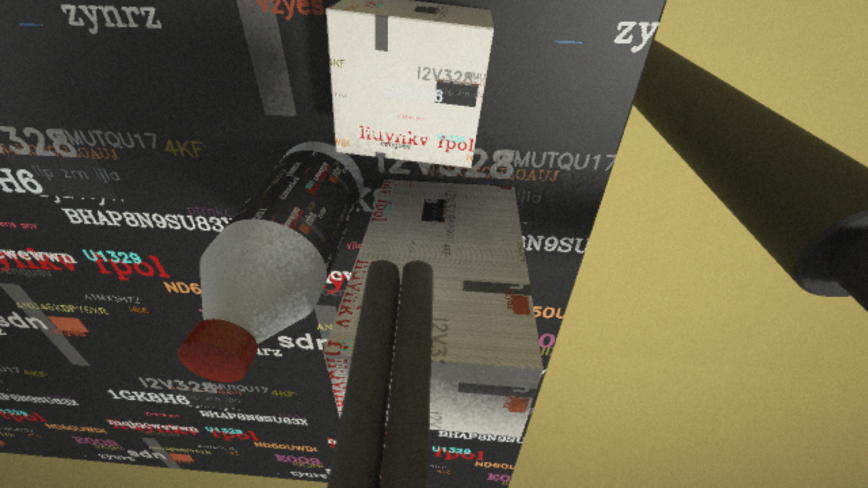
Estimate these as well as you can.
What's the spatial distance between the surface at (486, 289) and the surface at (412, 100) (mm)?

107 mm

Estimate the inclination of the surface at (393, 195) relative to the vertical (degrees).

0°

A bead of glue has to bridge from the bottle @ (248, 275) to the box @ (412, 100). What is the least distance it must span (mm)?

30 mm

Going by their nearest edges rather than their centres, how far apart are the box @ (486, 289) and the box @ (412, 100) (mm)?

42 mm

